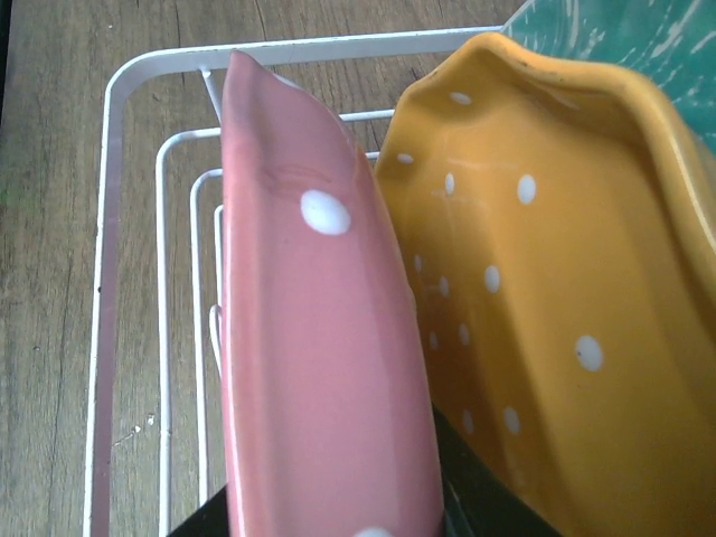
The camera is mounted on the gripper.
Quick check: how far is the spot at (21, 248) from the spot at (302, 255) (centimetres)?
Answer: 26.9 centimetres
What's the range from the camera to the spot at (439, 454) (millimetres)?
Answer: 67 millimetres
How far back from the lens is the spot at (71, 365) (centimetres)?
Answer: 23.5 centimetres
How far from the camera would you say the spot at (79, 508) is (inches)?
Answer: 8.3 inches
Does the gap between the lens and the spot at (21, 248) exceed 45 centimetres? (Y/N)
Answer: N
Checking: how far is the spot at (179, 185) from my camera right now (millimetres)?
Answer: 274 millimetres
